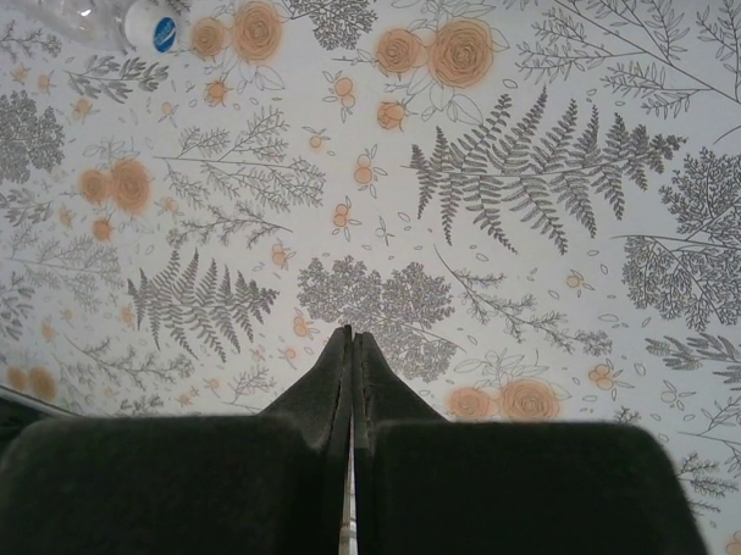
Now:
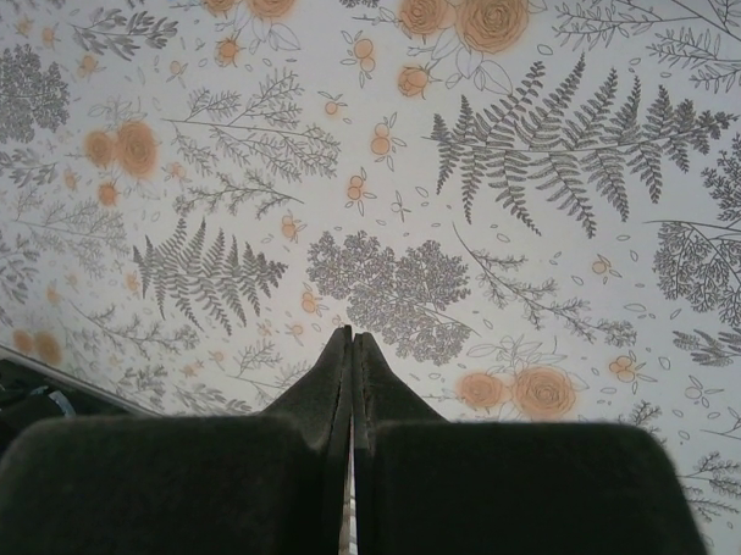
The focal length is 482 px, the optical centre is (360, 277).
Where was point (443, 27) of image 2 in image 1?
[416, 65]
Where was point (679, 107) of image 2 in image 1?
[634, 132]
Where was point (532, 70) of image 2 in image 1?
[500, 102]
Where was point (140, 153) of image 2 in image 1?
[134, 189]
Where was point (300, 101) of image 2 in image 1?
[286, 137]
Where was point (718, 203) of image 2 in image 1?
[676, 217]
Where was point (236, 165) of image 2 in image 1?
[226, 198]
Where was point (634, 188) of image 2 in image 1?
[599, 206]
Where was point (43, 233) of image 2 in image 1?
[38, 270]
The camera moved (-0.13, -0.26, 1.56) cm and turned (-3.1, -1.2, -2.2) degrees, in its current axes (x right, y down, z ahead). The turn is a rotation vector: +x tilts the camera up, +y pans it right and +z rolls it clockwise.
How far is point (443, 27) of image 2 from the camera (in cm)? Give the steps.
Match in image 1: (416, 65)
Lens distortion: small
With the camera's turn undone = (416, 65) rotated by (3.1, 1.2, 2.2) degrees = (437, 35)
Disparity in y = 35 − 27 = 8 px, too small to triangulate
Estimated depth ≈ 28.3 cm
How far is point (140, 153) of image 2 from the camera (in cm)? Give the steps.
Match in image 1: (134, 189)
Lens distortion: small
With the camera's turn undone = (134, 189) rotated by (3.1, 1.2, 2.2) degrees = (148, 154)
Disparity in x = 148 − 140 = 8 px, too small to triangulate
Estimated depth ≈ 39.4 cm
